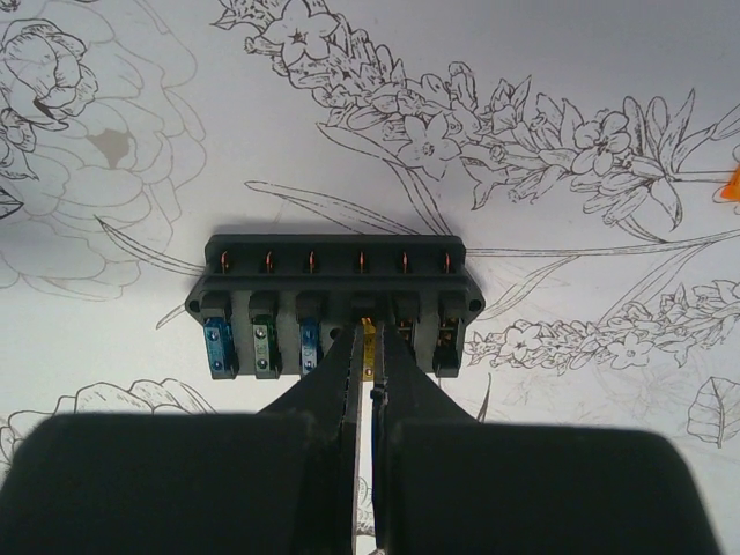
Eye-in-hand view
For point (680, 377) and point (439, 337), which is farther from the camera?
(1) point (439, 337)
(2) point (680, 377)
(2) point (680, 377)

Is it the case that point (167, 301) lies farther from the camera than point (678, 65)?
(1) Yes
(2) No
(1) Yes

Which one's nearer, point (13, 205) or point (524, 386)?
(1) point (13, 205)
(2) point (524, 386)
(1) point (13, 205)

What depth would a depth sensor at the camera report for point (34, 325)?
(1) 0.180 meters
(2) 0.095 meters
(1) 0.180 meters

